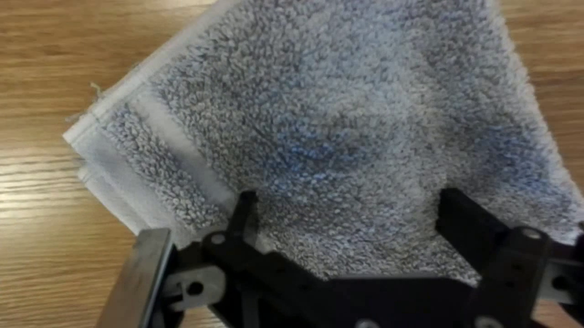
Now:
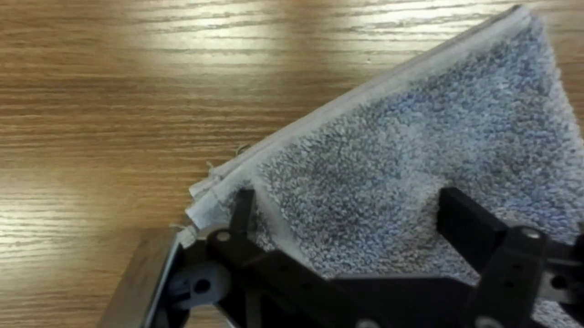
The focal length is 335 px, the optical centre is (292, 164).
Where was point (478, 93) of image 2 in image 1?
out of view
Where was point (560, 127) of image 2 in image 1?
out of view
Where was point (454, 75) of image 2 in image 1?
out of view
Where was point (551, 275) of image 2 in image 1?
on the gripper
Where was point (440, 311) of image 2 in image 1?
on the gripper
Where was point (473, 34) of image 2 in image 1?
out of view
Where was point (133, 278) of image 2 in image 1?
on the gripper
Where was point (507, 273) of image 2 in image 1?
on the gripper
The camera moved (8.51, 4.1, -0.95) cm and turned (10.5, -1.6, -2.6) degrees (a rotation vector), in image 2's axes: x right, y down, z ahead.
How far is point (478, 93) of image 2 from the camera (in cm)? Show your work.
Match in image 1: out of view, so can't triangulate
Estimated depth: about 15.1 cm
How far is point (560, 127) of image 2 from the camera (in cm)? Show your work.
Match in image 1: out of view, so can't triangulate
Estimated depth: about 15.3 cm
